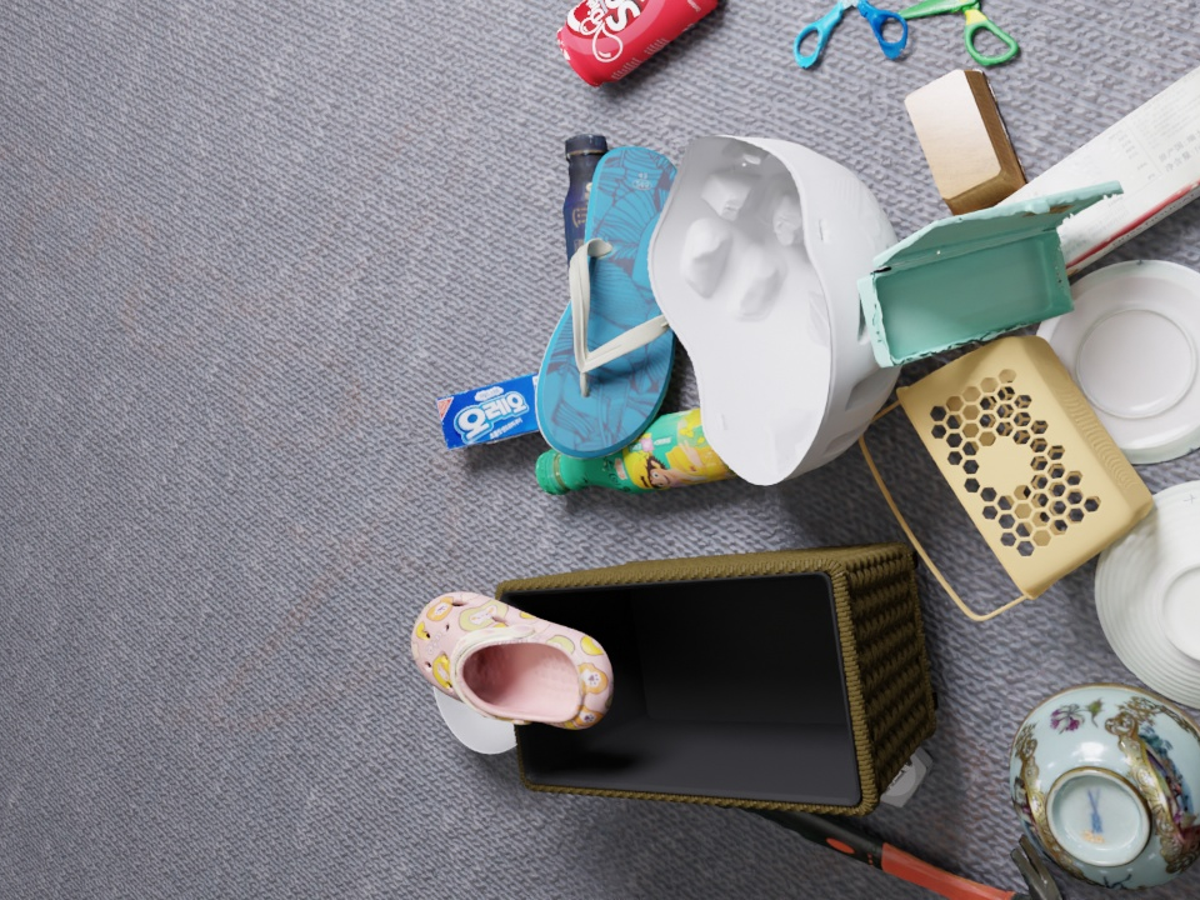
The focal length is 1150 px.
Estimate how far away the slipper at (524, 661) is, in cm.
90.2
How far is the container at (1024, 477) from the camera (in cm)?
87.7
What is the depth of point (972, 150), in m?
0.875
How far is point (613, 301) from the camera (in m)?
0.990
